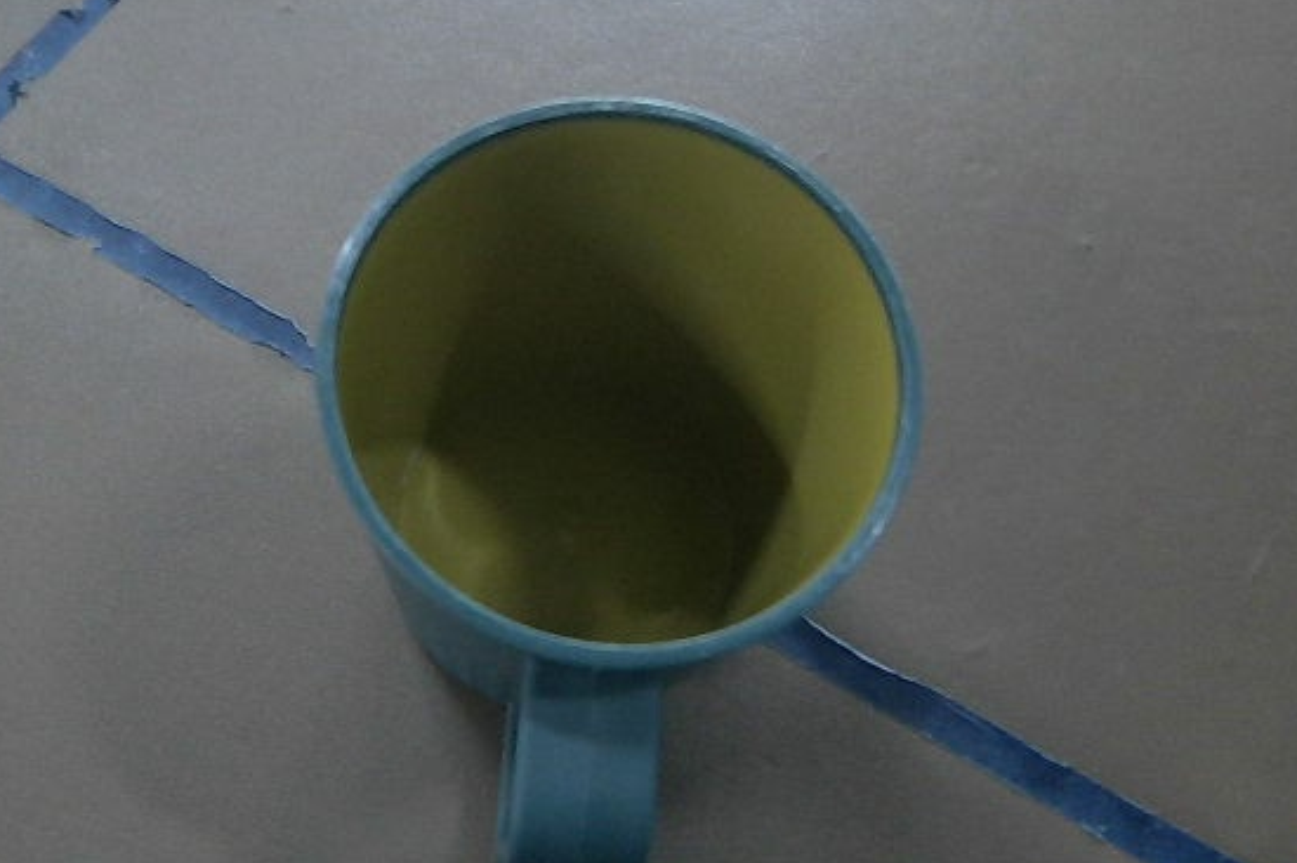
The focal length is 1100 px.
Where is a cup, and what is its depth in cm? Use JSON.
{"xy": [616, 364], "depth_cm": 23.1}
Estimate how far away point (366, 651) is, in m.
0.222
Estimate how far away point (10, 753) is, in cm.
20.8
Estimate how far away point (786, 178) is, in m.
0.167
